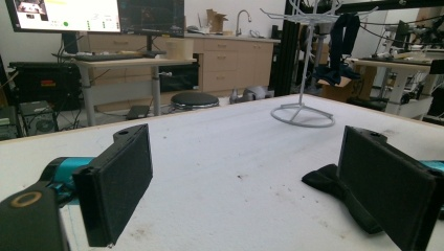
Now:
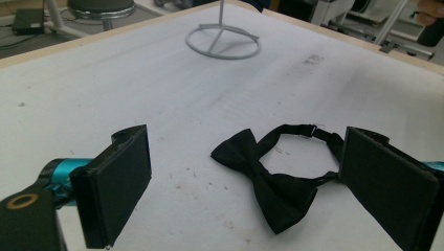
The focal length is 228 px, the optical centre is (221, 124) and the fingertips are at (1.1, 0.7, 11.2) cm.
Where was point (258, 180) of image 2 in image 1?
[347, 194]
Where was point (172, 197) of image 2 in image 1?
[273, 199]
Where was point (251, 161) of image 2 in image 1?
[339, 182]
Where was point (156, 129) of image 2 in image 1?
[255, 160]
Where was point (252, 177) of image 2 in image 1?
[341, 194]
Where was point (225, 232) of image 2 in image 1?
[321, 227]
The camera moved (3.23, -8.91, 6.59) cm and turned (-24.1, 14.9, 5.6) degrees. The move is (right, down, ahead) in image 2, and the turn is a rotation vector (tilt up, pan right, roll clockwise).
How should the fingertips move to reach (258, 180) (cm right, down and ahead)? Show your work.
Match in image 1: (347, 194)
Lens distortion: small
Without the rotation = (347, 194) rotated by (24.1, -14.9, -5.6) degrees = (276, 85)
Disparity in y = 85 - 180 = -95 px
Pixels from centre = 85 - 124 = -39 px
Depth = (focal length * move down - pixels from centre * move ahead) / disparity = (228 * (-8.91) - (-39) * 6.59) / (-95) = (-2031.48 - (-257.01)) / (-95) = -1774.47 / (-95) = 18.7 cm
Right of the camera = (x - centre x) * depth / focal length = (258 - 221) * 18.7 / 228 = 3.0 cm
Down from the camera = (y - centre y) * depth / focal length = (180 - 124) * 18.7 / 228 = 4.6 cm
Offset = (right, down, depth) - fingertips = (3.0, 4.6, 18.7) - (1.1, 0.7, 11.2) = (1.9, 3.9, 7.5) cm
Is that point where the fingertips would close? no
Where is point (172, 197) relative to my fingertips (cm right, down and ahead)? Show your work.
Match in image 1: (273, 199)
Lens distortion: small
Without the rotation = (273, 199) rotated by (24.1, -14.9, -5.6) degrees = (213, 97)
Disparity in y = 97 - 197 = -100 px
Pixels from centre = 97 - 124 = -27 px
Depth = (focal length * move down - pixels from centre * move ahead) / disparity = (228 * (-8.91) - (-27) * 6.59) / (-100) = (-2031.48 - (-177.93)) / (-100) = -1853.55 / (-100) = 18.5 cm
Right of the camera = (x - centre x) * depth / focal length = (172 - 221) * 18.5 / 228 = -4.0 cm
Down from the camera = (y - centre y) * depth / focal length = (197 - 124) * 18.5 / 228 = 5.9 cm
Offset = (right, down, depth) - fingertips = (-4.0, 5.9, 18.5) - (1.1, 0.7, 11.2) = (-5.1, 5.2, 7.3) cm
Is that point where the fingertips would close? no
